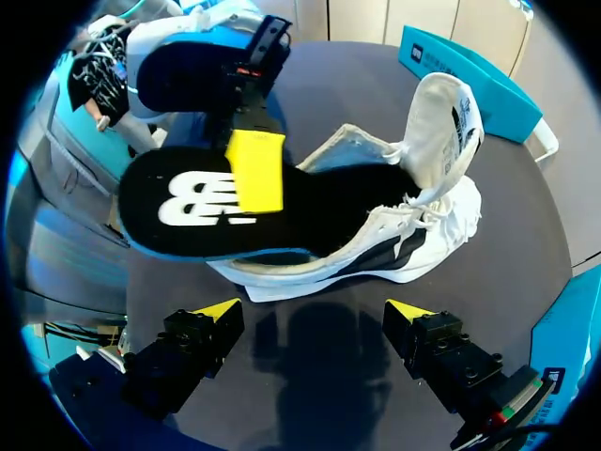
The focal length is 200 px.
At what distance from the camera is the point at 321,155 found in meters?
0.130

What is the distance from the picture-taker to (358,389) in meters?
0.152

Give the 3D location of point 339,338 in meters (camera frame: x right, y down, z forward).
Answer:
(0.025, 0.107, 0.175)

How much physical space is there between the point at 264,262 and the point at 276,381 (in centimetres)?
14.2

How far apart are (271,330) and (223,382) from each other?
96 mm

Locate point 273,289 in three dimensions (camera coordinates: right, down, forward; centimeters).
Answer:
(-3.7, 5.5, 17.6)

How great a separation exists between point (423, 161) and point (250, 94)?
12.0cm

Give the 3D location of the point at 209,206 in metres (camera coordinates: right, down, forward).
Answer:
(-0.045, -0.011, 0.078)

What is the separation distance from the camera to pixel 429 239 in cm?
15.1

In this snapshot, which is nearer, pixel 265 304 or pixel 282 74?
pixel 265 304

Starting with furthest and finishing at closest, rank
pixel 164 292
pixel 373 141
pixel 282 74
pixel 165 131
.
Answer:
pixel 282 74 > pixel 165 131 > pixel 164 292 > pixel 373 141

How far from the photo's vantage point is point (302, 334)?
0.585ft

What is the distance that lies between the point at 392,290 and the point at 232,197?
0.576ft

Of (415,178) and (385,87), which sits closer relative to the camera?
(415,178)

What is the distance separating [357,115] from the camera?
0.943ft

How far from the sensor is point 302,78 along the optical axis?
0.351 m

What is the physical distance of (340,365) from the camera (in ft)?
0.539

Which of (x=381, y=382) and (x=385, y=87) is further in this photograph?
(x=385, y=87)

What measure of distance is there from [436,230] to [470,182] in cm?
9.2

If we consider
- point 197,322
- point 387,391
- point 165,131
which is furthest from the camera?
point 165,131

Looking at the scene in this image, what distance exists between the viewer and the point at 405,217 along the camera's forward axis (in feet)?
0.355

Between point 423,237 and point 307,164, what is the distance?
111mm

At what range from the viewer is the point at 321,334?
0.177 meters
